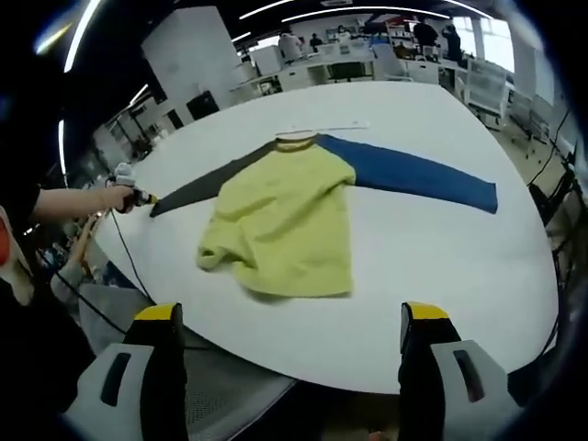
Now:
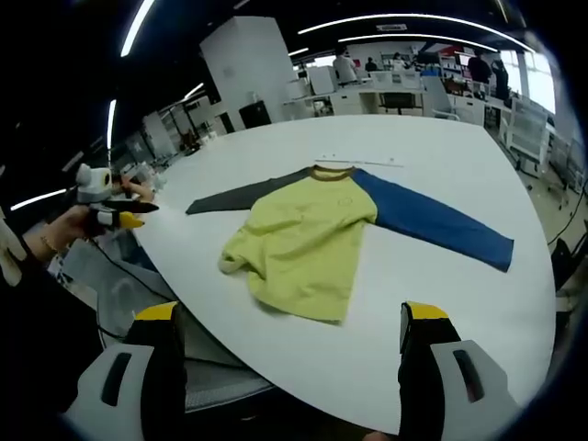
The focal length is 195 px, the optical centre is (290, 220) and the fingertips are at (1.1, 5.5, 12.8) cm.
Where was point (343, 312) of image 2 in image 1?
[348, 282]
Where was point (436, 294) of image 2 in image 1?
[435, 245]
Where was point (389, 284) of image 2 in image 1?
[386, 243]
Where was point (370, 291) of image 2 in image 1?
[370, 254]
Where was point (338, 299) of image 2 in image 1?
[340, 269]
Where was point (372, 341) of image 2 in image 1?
[383, 305]
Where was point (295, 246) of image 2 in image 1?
[277, 224]
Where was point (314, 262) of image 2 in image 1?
[302, 236]
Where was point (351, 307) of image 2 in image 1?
[354, 274]
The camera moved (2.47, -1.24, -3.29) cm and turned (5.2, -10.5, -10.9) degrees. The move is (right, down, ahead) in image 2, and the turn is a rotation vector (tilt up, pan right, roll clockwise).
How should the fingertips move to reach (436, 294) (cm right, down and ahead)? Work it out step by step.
Same point in image 1: (435, 245)
Lens distortion: significant, but it mostly cancels in the depth
Without the rotation = (435, 245) rotated by (-5.2, 10.5, 10.9) degrees = (493, 306)
Parallax in x = 493 - 436 = 57 px
Pixels from centre = 493 - 290 = 203 px
Depth = (focal length × move right - pixels from centre × move ahead) / parallax = (195 × 2.47 - 203 × (-3.29)) / 57 = (481.65 - (-667.87)) / 57 = 1149.52 / 57 = 20.2 cm
Right of the camera ≈ 20.5 cm
Down from the camera ≈ 10.4 cm
From the fingertips = (right, down, depth) - fingertips = (20.5, 10.4, 20.2) - (1.1, 5.5, 12.8) = (19.4, 4.9, 7.4) cm
Is that point where the fingertips would close? no
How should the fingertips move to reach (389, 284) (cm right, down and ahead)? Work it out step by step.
Same point in image 1: (386, 243)
Lens distortion: too large to triangulate
Estimated depth ≈ 25.5 cm
Right of the camera ≈ 14.7 cm
Down from the camera ≈ 9.6 cm
From the fingertips = (right, down, depth) - fingertips = (14.7, 9.6, 25.5) - (1.1, 5.5, 12.8) = (13.6, 4.1, 12.7) cm
Is that point where the fingertips would close? no
